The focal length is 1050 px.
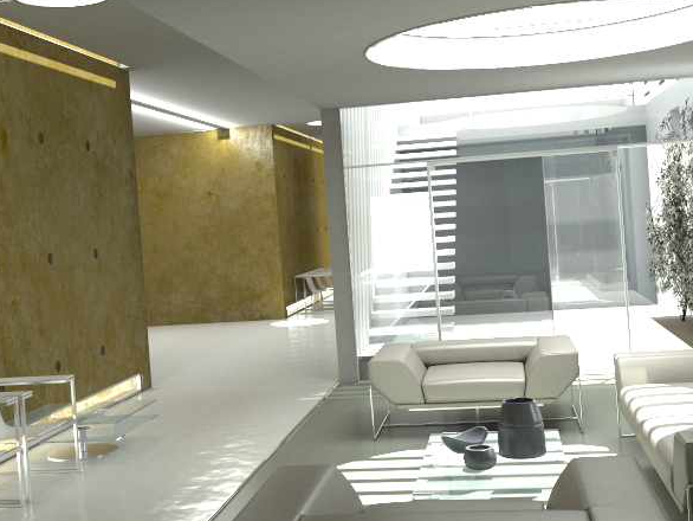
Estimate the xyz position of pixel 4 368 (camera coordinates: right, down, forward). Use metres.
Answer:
(-2.54, 0.80, 7.74)

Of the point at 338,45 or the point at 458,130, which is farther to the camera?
the point at 458,130

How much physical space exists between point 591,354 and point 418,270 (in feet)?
5.96

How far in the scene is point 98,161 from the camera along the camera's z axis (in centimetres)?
984

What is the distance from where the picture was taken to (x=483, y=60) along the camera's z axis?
8123 millimetres

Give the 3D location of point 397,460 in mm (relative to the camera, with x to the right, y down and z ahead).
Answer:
(336, 1308, 6940)

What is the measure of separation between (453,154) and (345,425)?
318cm

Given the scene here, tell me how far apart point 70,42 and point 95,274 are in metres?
2.11

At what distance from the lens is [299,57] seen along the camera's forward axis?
22.9ft

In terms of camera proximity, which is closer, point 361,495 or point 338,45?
point 361,495

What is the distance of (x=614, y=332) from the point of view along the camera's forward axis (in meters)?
9.96

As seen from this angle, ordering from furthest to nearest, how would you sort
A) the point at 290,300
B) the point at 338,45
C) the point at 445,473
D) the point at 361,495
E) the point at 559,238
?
the point at 290,300, the point at 559,238, the point at 338,45, the point at 361,495, the point at 445,473

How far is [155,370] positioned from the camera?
12293 millimetres

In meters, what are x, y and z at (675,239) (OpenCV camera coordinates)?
(3.61, -0.23, 11.61)

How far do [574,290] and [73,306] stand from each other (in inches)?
182

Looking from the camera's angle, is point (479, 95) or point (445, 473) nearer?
point (445, 473)

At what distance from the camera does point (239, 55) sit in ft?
22.0

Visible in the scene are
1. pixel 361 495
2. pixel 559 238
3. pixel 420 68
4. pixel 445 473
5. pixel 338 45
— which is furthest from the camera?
pixel 559 238

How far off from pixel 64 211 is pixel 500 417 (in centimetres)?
467

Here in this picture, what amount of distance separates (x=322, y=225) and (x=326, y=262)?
0.83 meters

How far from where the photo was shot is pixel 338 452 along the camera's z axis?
7267mm

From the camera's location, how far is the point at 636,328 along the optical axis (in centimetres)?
1315

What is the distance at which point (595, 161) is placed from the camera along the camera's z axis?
9.91m
